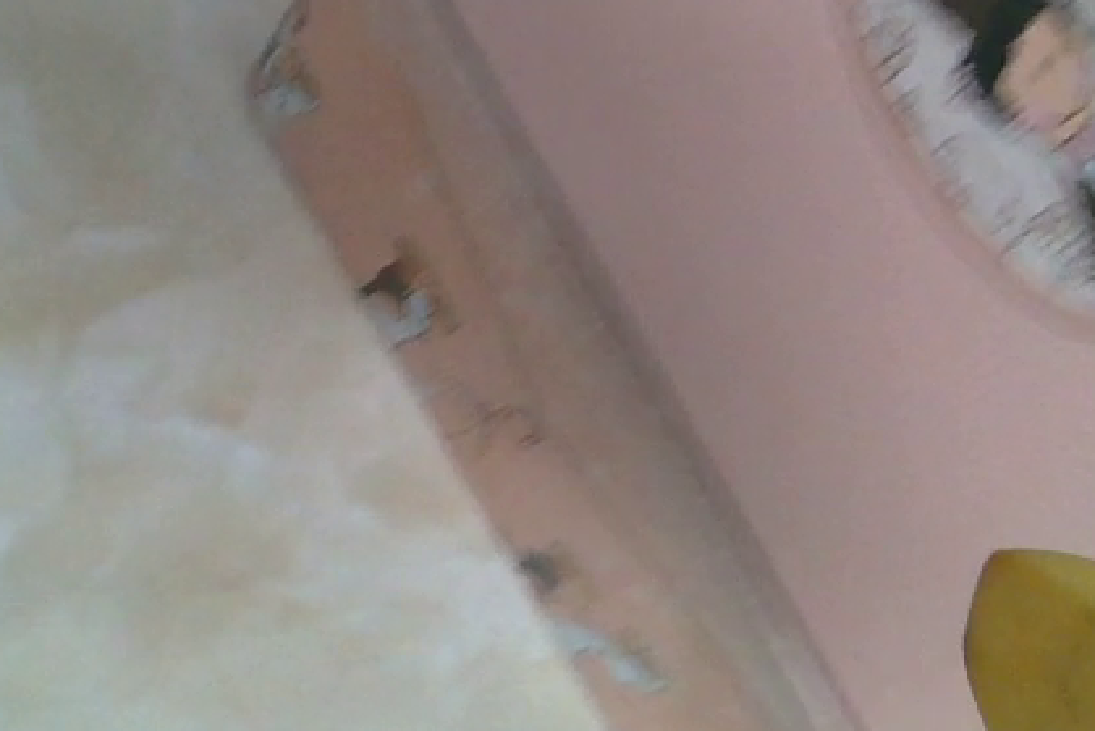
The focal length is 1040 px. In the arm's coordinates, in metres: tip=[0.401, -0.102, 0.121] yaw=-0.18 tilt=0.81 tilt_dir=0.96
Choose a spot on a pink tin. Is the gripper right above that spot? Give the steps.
Pink tin: pixel (729, 239)
Going straight down, the gripper lands at: (217, 546)
Error right in the picture ≈ 0.050 m
Error up in the picture ≈ 0.044 m
Picture right, in the arm's axes = (cos(yaw), sin(yaw)) = (cos(-0.18), sin(-0.18)) = (0.984, -0.179)
Picture up, in the arm's axes = (-sin(yaw), cos(yaw)) = (0.179, 0.984)
Move = error right × picture right + error up × picture up = 0.050 × (0.984, -0.179) + 0.044 × (0.179, 0.984) = (0.057, 0.034) m
Goal = tip + move = (0.401, -0.102) + (0.057, 0.034) = (0.458, -0.068) m
Length of the move = √(0.057² + 0.034²) = 0.066 m
Lined up (within 0.02 m)? 0.066 ≥ 0.02, so no
